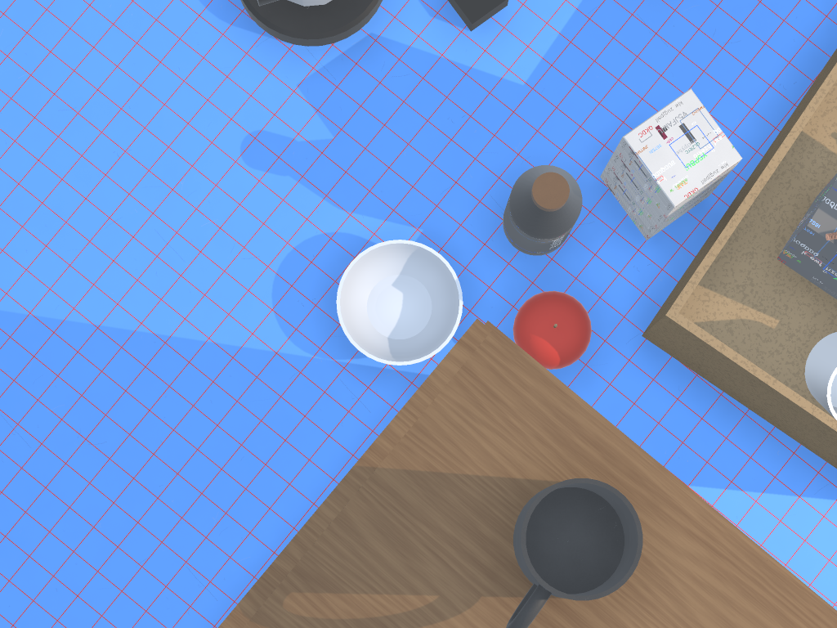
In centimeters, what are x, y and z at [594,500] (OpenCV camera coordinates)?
(11.4, 12.1, 148.9)

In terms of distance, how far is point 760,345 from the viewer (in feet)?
6.577

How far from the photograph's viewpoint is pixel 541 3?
2.037 meters

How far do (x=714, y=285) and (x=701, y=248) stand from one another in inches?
1.46

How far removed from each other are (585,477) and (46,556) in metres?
0.653

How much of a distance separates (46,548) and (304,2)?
1.701 ft

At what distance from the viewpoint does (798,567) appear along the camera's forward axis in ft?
6.522

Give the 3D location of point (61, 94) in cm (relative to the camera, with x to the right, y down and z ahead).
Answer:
(-31.3, -19.2, 202.2)

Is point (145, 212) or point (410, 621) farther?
point (145, 212)

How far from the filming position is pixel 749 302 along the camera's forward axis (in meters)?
2.009

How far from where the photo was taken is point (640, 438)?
1.997 meters

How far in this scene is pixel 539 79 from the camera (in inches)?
79.91

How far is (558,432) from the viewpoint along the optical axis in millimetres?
1498

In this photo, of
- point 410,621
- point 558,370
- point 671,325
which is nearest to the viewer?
point 410,621

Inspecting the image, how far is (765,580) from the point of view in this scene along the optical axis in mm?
1490

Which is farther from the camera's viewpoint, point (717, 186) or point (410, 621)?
point (717, 186)

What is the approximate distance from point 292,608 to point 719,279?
2.187 feet
